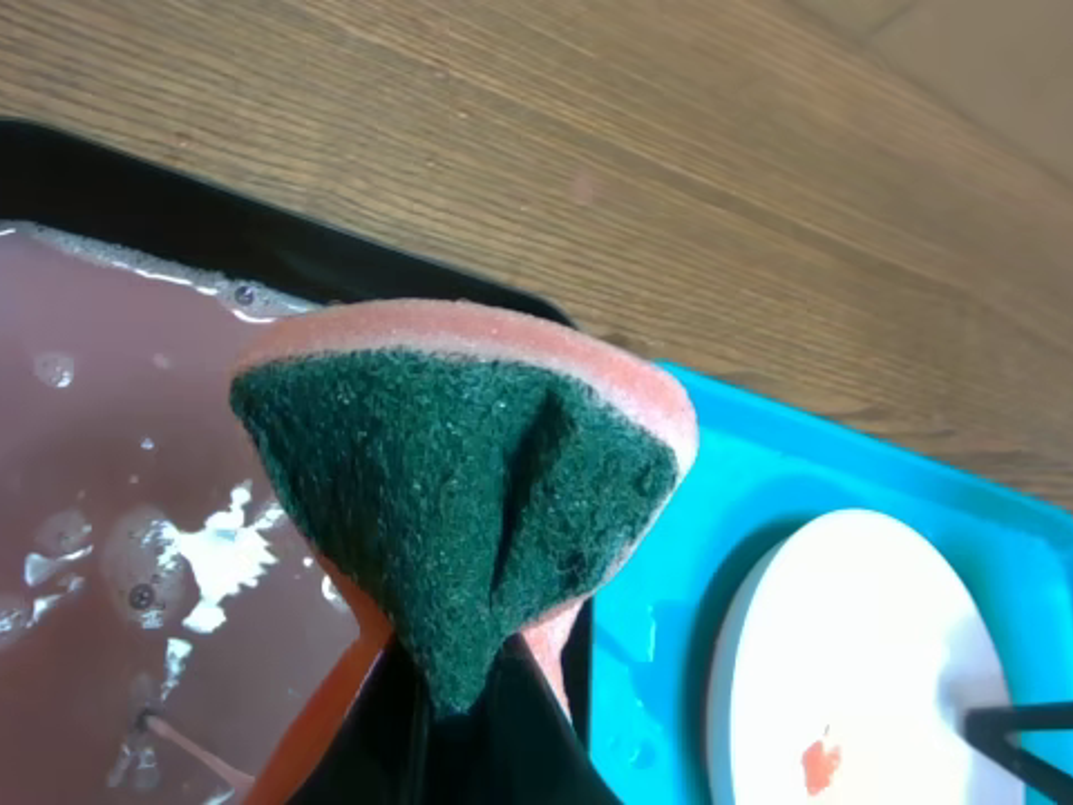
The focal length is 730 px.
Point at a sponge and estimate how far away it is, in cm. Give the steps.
Pixel: (477, 443)
Edges: (374, 301), (590, 592)
Apparent span = √((590 − 374)² + (592 − 301)²) = 362 px
Physical span ≈ 4.1 cm
Distance from the camera = focal length × physical span ÷ apparent span = 730 × 4.1 ÷ 362 = 8.3 cm
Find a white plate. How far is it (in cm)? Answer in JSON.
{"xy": [855, 660], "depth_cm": 31.4}
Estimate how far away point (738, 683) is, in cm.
27.1
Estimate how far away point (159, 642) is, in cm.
18.6
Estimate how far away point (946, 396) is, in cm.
42.1
